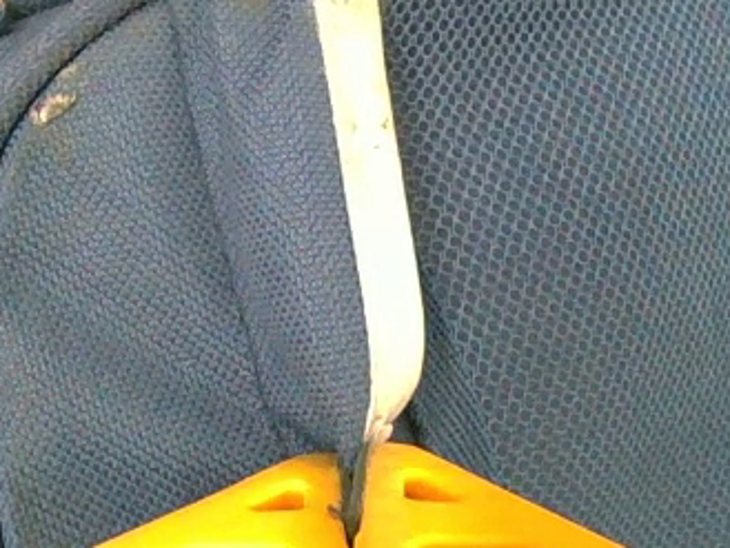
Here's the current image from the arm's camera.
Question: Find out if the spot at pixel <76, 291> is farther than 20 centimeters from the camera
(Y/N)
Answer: N

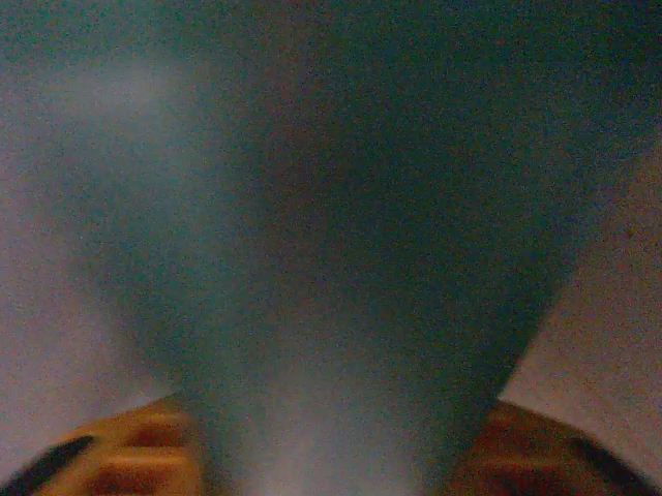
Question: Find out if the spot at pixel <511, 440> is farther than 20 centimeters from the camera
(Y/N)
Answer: N

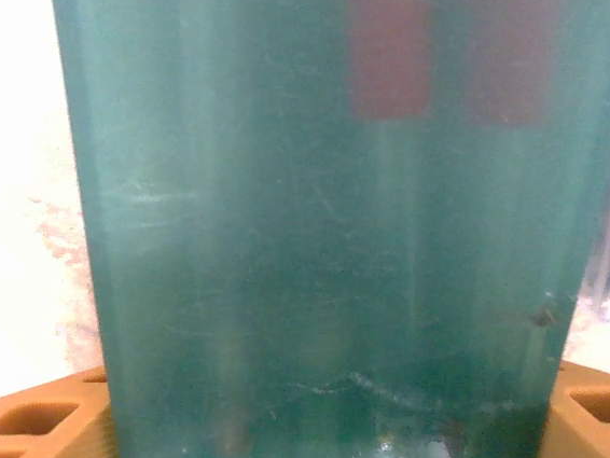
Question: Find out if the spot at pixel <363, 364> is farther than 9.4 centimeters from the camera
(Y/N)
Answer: N

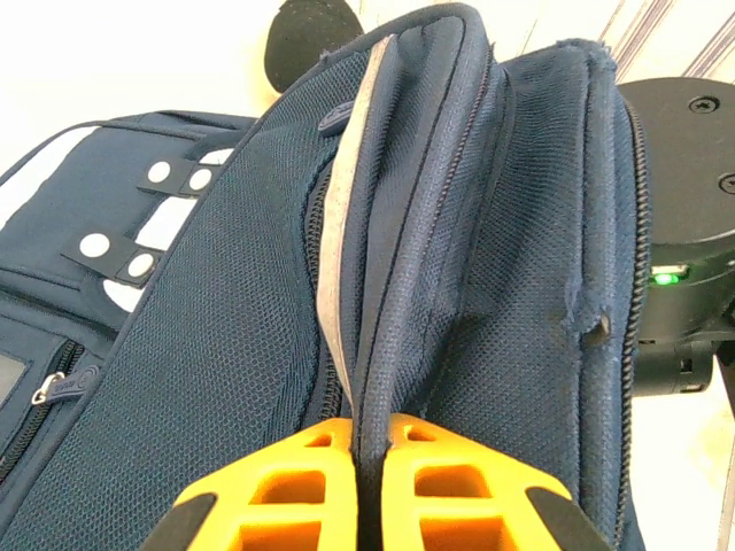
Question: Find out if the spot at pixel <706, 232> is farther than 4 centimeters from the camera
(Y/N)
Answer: Y

